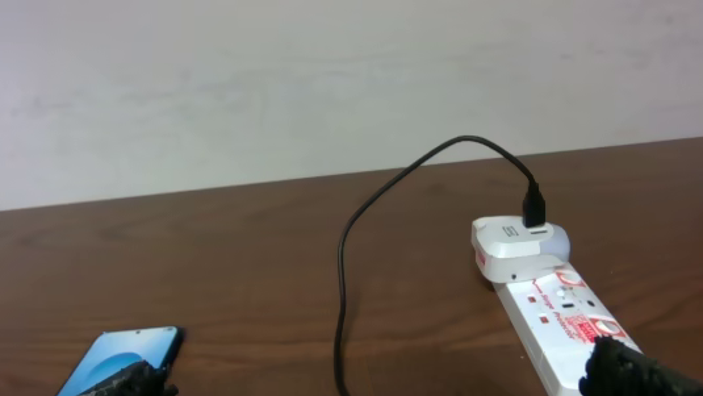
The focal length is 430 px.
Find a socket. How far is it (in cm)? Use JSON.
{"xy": [556, 320], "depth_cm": 29.7}
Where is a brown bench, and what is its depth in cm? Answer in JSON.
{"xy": [231, 263], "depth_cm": 44.6}
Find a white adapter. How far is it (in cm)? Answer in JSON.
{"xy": [517, 242], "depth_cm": 32.4}
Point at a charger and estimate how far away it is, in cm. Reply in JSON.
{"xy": [340, 296], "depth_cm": 35.9}
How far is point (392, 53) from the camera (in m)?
0.531
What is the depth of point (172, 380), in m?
0.318
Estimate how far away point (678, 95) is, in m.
0.564
